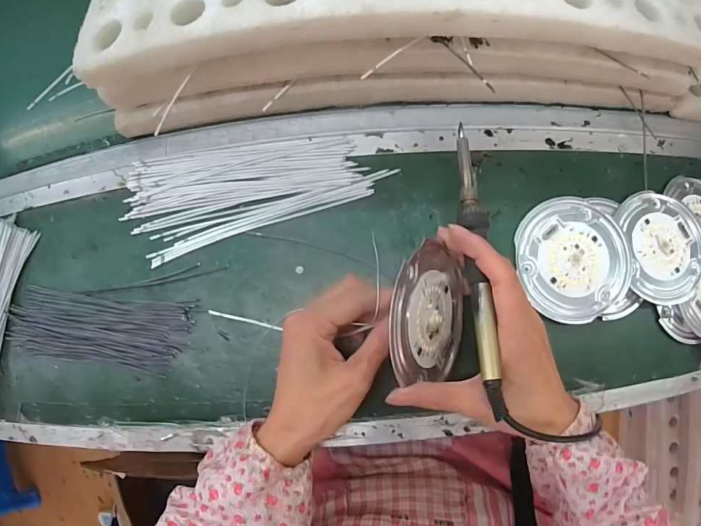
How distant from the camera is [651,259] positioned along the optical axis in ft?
1.092

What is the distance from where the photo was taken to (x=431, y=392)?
0.846ft

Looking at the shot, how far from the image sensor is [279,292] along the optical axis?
35.5 cm

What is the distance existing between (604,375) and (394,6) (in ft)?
1.110

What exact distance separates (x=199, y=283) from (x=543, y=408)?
28.1 centimetres

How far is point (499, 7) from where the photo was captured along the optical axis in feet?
0.836

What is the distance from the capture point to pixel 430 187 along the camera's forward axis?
1.197 feet

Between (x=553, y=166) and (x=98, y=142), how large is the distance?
1.442ft

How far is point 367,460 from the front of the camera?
0.428m

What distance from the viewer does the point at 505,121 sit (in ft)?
1.216

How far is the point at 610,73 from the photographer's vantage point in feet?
1.062

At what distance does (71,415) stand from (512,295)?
1.283 feet

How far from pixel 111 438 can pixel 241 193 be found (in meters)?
0.245

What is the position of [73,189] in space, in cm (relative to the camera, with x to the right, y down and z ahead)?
(-27.9, -7.4, 37.9)

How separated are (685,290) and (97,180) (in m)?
0.564

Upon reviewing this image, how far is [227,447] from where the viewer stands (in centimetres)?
29.2

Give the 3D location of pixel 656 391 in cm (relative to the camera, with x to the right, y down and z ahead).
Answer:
(27.7, 11.7, 32.7)

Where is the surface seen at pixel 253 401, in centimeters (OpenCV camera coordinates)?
(-8.0, 10.9, 34.2)

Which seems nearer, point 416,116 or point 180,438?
point 180,438
